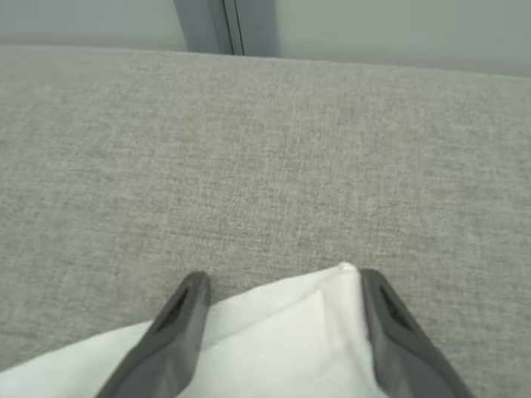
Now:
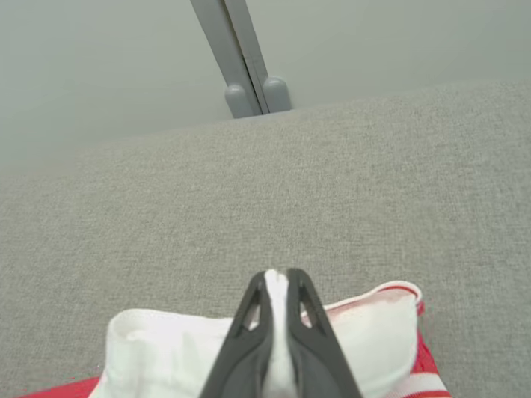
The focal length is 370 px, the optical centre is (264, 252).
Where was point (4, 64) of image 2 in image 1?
out of view
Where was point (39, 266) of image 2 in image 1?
out of view
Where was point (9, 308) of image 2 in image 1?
out of view
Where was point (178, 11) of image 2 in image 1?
out of view
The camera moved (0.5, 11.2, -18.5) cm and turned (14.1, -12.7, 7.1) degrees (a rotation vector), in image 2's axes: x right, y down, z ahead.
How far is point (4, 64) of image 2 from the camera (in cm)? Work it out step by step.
In image 1: out of view, so can't triangulate
Depth by eye ≈ 64.9 cm
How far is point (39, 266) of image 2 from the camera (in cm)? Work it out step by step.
In image 1: out of view, so can't triangulate
Depth by eye ≈ 30.2 cm
